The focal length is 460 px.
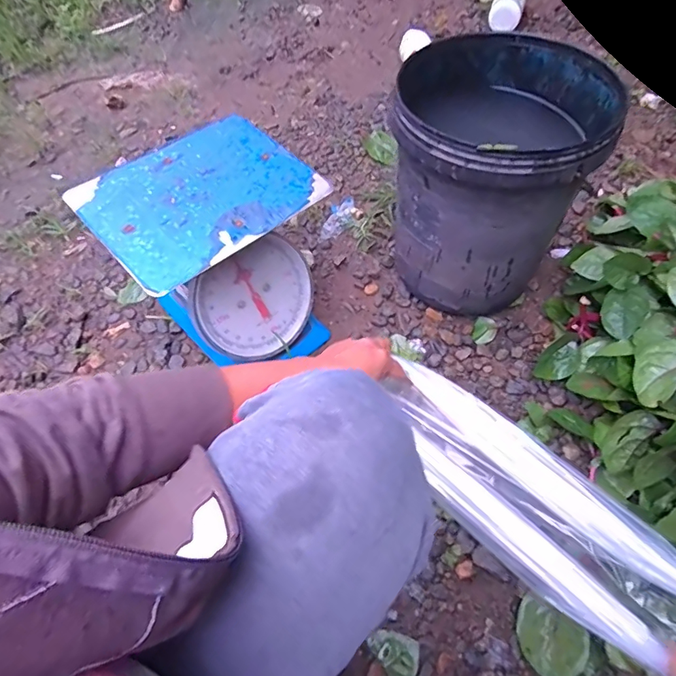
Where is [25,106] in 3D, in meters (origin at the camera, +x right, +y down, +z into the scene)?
(-0.815, -0.602, 1.206)

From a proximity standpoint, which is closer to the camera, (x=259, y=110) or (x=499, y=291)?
(x=499, y=291)

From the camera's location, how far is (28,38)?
1333 millimetres

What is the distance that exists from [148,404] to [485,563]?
530mm

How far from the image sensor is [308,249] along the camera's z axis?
957mm

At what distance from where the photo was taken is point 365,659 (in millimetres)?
596

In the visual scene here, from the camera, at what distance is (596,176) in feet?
3.459

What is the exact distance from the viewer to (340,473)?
0.262 m

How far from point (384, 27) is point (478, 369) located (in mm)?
1177

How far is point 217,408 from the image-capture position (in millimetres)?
371

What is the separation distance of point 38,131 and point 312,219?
76.1 centimetres

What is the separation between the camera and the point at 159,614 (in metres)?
0.191

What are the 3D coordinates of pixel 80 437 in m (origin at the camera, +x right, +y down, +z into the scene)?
(-0.166, 0.064, 0.298)

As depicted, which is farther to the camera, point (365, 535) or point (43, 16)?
point (43, 16)

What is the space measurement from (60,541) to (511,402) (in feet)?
2.383

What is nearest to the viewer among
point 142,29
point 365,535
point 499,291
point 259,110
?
point 365,535

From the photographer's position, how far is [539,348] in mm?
821

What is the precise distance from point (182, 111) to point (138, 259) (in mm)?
809

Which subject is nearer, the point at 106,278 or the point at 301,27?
the point at 106,278

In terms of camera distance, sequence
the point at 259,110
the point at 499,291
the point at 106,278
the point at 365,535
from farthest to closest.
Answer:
the point at 259,110
the point at 106,278
the point at 499,291
the point at 365,535

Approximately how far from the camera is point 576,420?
726 millimetres

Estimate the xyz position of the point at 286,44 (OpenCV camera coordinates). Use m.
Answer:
(-0.151, -0.860, 1.357)

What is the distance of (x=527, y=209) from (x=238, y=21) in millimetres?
1248
